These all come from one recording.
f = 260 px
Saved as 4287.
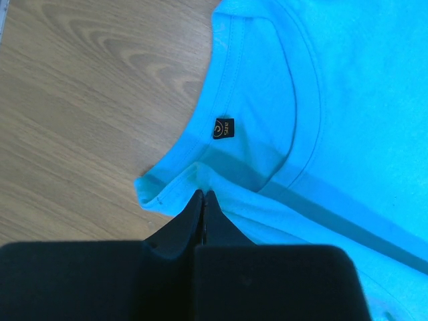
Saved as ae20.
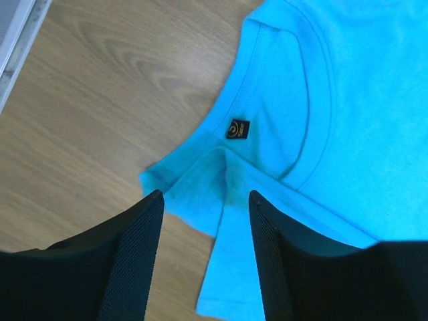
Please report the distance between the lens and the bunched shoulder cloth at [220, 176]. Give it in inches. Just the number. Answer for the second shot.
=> 9
